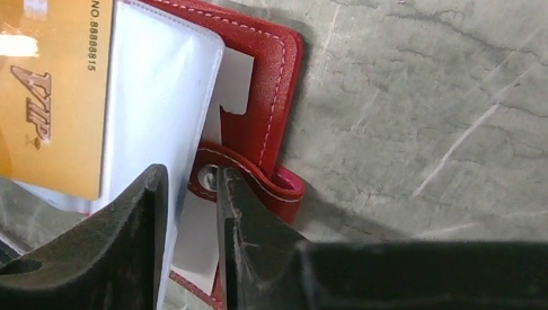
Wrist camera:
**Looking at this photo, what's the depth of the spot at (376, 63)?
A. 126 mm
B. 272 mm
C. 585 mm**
A

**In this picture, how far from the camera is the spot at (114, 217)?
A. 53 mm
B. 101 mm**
B

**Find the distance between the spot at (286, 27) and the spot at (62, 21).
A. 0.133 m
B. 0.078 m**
B

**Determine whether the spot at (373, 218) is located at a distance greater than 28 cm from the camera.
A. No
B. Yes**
A

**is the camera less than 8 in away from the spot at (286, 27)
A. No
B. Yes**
B

